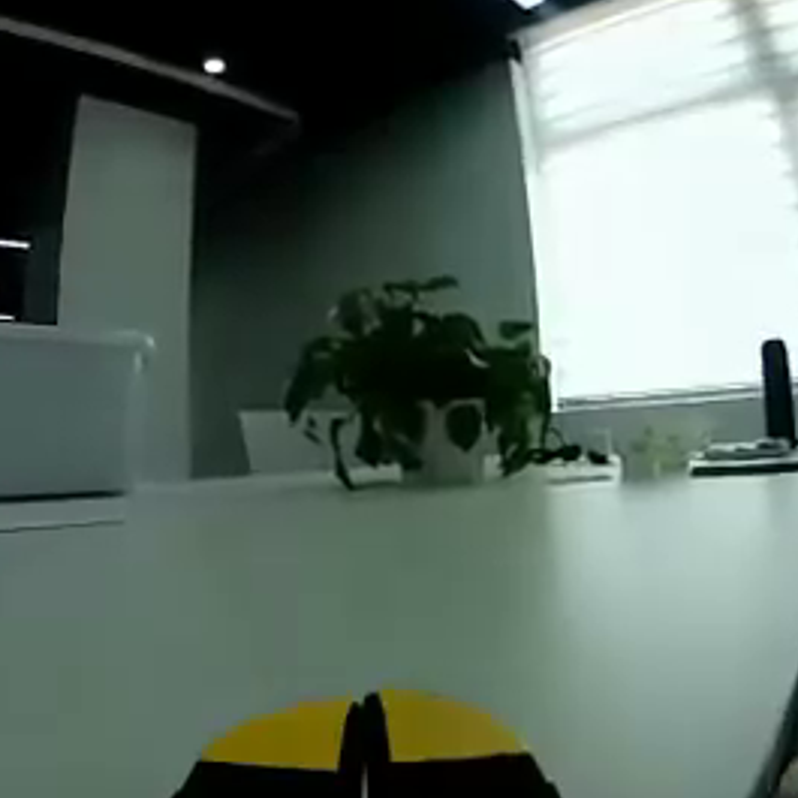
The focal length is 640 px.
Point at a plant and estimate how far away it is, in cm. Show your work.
Position in the image: (402, 359)
Endpoints: (286, 390), (550, 370)
Size in pixels = √((550 − 286)² + (390 − 370)²) = 265 px
Actual size ≈ 40.4 cm
Distance from the camera = focal length × actual size ÷ size in pixels = 640 × 40.4 ÷ 265 = 97.6 cm
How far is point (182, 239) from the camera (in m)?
3.348
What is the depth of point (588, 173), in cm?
244.5
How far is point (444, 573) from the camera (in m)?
0.342
